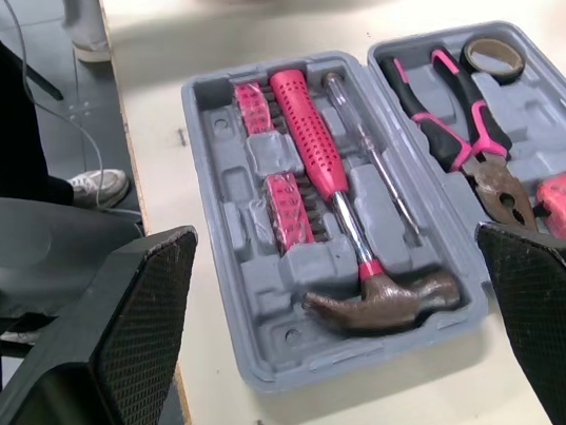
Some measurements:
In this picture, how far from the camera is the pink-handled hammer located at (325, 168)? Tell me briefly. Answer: Seen from the camera, the pink-handled hammer located at (325, 168) lies at a depth of 23.4cm.
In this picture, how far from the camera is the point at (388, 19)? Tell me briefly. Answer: Seen from the camera, the point at (388, 19) lies at a depth of 32.8cm.
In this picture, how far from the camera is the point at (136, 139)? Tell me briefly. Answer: Seen from the camera, the point at (136, 139) lies at a depth of 27.2cm.
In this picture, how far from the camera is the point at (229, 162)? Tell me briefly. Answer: Seen from the camera, the point at (229, 162) lies at a depth of 25.1cm.
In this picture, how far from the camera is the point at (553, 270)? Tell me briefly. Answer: Seen from the camera, the point at (553, 270) lies at a depth of 7.1cm.
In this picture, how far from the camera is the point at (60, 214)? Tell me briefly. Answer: Seen from the camera, the point at (60, 214) lies at a depth of 35.2cm.
